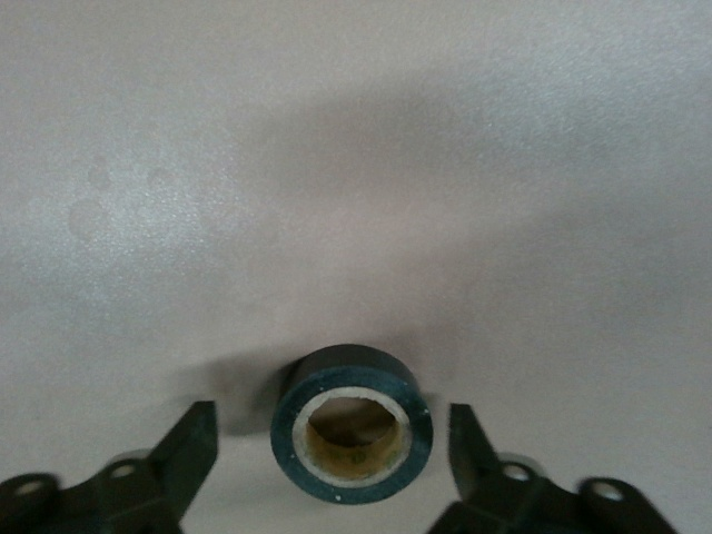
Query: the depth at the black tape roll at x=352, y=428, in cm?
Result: around 15.9 centimetres
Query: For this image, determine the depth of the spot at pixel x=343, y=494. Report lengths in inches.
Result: around 5.8 inches
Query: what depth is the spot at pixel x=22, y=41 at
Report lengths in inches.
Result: around 5.1 inches
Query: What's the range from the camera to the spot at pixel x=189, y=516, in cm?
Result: around 16.5 centimetres
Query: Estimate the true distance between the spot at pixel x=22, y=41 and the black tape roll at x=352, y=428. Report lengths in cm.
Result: around 16.3 centimetres
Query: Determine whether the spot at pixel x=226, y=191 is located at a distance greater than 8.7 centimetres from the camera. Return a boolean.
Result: true
